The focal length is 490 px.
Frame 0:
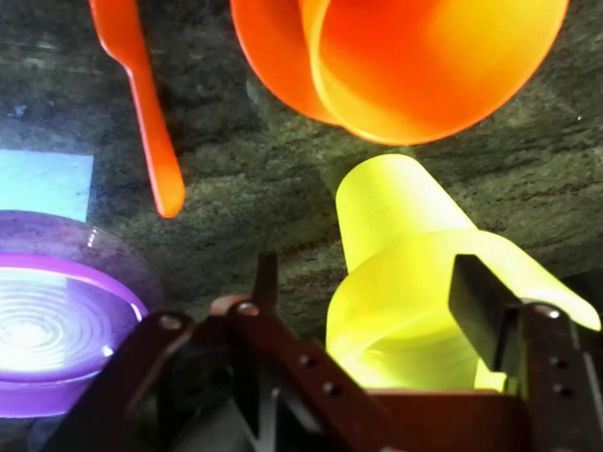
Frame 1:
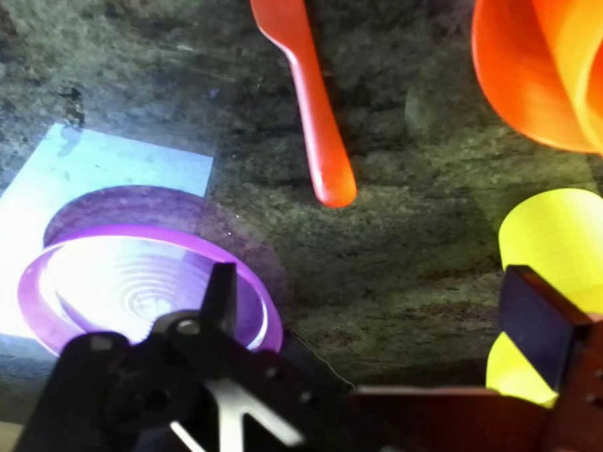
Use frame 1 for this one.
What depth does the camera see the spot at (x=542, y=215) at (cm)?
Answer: 25.9 cm
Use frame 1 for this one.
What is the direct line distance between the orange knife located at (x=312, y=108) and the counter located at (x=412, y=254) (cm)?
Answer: 12.5 cm
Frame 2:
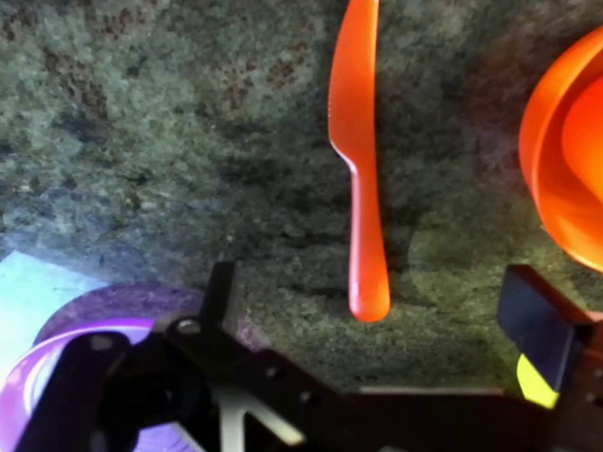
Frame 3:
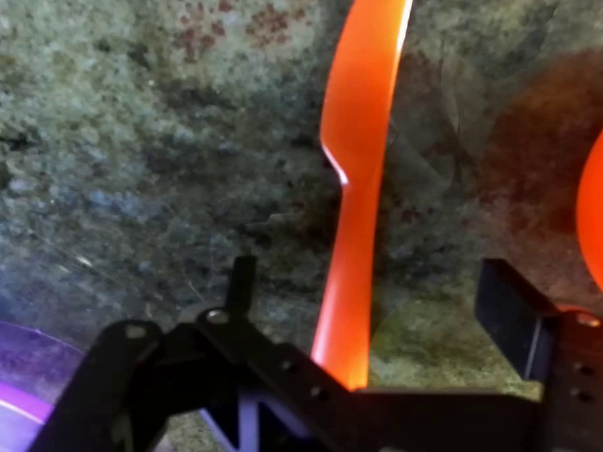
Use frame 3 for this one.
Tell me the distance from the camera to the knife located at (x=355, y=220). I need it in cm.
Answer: 17.2 cm
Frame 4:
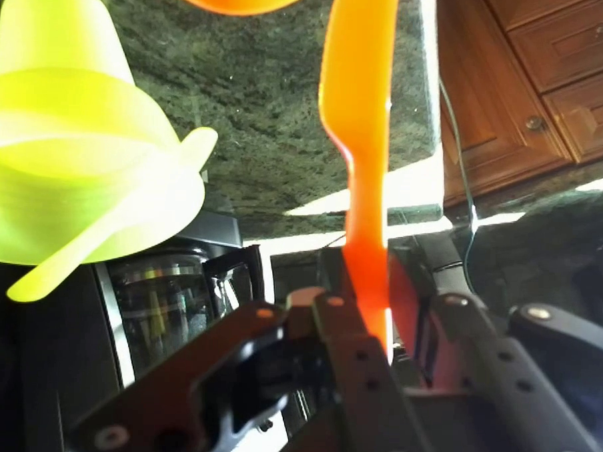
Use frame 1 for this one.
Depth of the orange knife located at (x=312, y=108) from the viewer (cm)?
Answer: 23.5 cm
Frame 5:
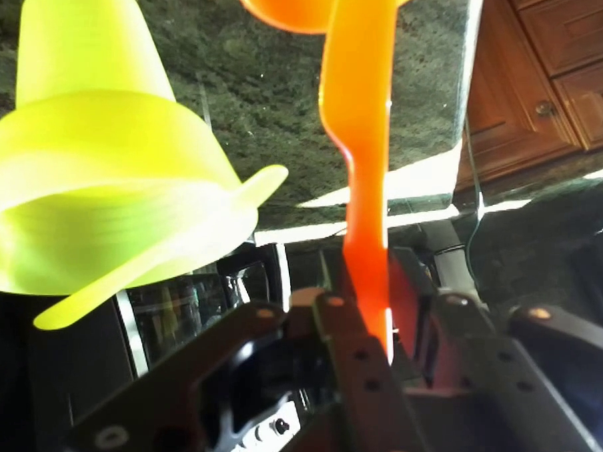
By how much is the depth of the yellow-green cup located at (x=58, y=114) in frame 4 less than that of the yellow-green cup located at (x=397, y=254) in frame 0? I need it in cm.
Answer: 2.9 cm
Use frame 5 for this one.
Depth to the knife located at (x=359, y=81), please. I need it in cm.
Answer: 14.7 cm
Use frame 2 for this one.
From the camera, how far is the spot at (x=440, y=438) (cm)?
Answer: 8.5 cm
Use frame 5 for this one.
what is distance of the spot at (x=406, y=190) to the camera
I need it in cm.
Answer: 67.9 cm
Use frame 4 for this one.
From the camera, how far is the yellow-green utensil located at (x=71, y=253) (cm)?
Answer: 23.7 cm
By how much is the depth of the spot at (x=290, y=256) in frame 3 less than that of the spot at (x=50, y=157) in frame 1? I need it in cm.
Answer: 9.3 cm
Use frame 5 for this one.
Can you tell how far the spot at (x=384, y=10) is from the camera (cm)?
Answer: 14.4 cm
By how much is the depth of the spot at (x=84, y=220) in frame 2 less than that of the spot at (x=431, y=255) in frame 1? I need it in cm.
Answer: 5.0 cm
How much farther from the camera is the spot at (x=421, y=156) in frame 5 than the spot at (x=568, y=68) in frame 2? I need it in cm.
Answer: 37.3 cm
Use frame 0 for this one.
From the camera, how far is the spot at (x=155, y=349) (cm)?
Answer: 10.3 cm
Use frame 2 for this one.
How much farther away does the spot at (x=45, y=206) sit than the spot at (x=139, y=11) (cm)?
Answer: 3.8 cm
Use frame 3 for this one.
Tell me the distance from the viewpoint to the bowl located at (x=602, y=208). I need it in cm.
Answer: 15.1 cm
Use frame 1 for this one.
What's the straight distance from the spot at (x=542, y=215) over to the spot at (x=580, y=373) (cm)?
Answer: 18.2 cm
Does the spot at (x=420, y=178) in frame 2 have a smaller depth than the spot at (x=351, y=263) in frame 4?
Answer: nope
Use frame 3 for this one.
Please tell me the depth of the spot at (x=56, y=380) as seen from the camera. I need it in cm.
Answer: 17.6 cm
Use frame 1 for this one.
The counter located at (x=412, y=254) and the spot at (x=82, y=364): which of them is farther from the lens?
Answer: the counter located at (x=412, y=254)
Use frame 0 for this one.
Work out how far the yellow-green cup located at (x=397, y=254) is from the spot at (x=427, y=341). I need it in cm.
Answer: 9.1 cm
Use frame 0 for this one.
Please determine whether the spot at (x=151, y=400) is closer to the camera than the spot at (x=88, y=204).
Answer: yep
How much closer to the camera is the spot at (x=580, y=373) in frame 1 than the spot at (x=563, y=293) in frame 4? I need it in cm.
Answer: 130.8 cm
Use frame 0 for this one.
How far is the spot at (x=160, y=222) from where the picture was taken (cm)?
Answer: 29.5 cm
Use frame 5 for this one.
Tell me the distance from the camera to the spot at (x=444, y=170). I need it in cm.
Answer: 64.6 cm
